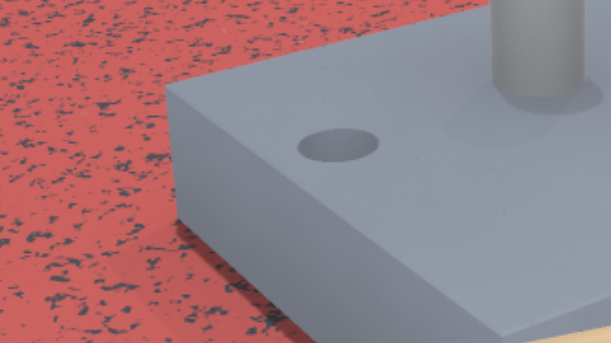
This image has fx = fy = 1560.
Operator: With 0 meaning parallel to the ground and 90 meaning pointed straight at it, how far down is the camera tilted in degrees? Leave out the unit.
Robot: 25
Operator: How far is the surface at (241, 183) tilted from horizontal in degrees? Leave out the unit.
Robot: 90
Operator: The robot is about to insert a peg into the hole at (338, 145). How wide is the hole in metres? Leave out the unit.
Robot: 0.016
